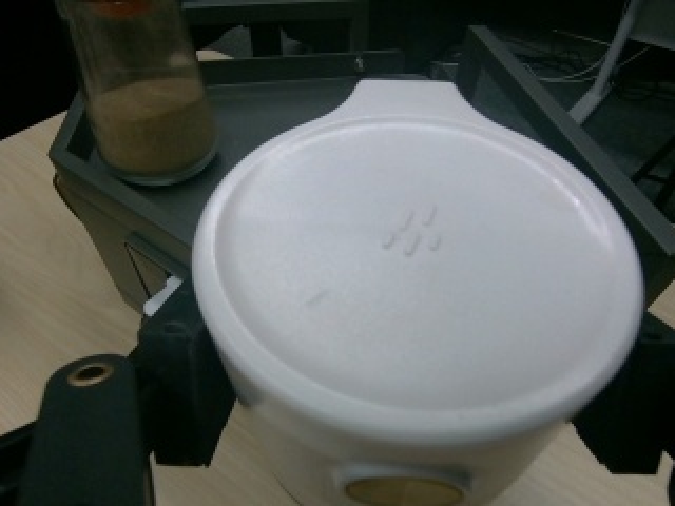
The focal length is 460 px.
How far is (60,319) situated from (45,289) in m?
0.034

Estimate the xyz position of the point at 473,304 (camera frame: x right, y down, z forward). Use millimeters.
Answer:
(19, 7, 63)

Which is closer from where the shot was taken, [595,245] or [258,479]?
[595,245]

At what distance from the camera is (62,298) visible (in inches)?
13.46

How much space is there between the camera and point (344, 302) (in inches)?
2.47

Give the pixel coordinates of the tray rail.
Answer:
(574,159)

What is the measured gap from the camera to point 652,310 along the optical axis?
34.0 centimetres

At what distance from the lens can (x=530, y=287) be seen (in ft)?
0.210

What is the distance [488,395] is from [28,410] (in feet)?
1.042

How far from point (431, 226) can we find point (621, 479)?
0.271m

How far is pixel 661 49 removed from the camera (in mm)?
2183

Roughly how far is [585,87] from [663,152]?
1269mm

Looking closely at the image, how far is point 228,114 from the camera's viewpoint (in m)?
0.301

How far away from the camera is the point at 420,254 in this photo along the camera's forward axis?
0.223 feet

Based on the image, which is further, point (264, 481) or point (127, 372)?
point (264, 481)

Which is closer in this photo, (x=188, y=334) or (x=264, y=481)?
(x=188, y=334)

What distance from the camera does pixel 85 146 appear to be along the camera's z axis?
259mm

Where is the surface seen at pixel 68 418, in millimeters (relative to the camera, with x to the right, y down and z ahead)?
(-34, 21, 59)
